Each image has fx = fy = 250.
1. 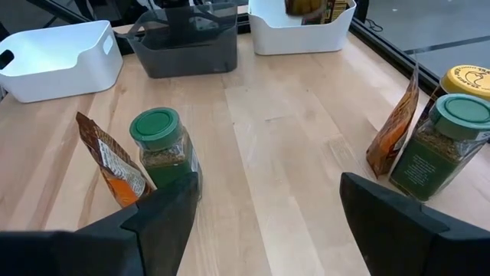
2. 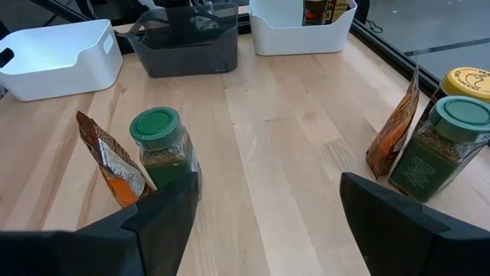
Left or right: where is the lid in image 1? Right
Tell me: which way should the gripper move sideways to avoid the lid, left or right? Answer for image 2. Right
